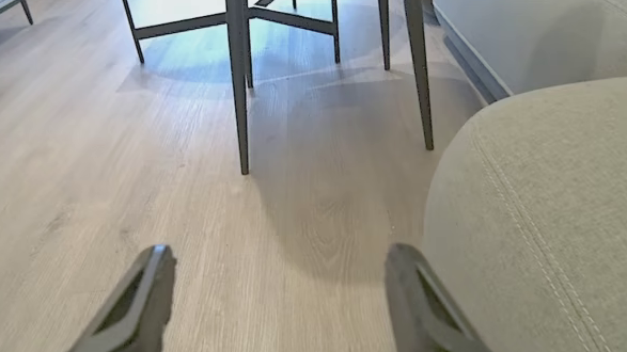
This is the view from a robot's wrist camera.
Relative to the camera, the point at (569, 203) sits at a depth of 0.353 metres.
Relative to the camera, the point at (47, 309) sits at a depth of 0.817 metres.
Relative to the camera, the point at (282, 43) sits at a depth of 1.746 metres.
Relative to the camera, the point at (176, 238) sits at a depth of 0.928 metres.
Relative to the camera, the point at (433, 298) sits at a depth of 0.094 metres.
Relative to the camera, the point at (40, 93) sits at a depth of 1.681 metres.
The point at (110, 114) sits 1.446 metres from the camera.
